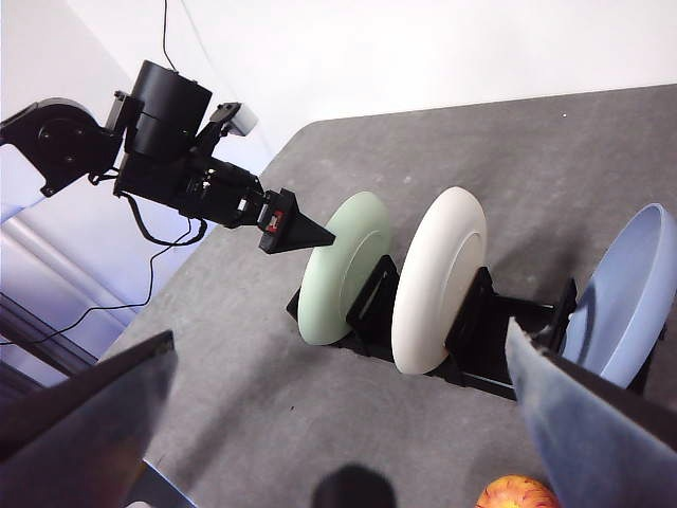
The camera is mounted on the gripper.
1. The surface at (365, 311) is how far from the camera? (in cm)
57 centimetres or so.
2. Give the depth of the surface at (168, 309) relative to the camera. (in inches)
I'd say 36 inches.
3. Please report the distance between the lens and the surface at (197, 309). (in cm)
The surface at (197, 309) sits about 87 centimetres away.
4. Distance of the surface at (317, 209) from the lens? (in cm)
Close to 91 centimetres.
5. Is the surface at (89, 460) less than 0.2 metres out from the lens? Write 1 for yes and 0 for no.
1
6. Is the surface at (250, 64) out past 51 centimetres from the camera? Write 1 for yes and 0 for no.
1
